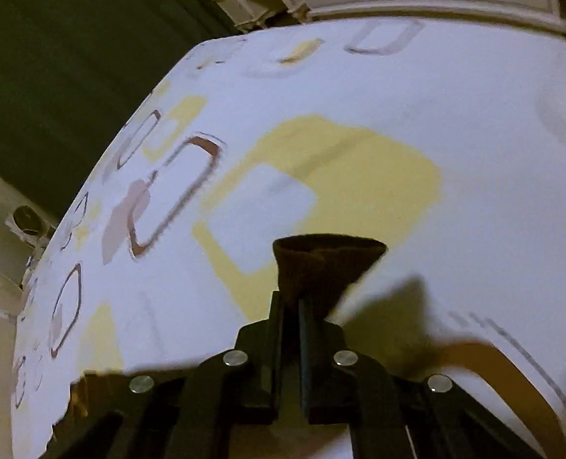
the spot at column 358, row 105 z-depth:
293 mm
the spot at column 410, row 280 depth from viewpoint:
179 mm
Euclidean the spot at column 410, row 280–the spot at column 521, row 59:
246 mm
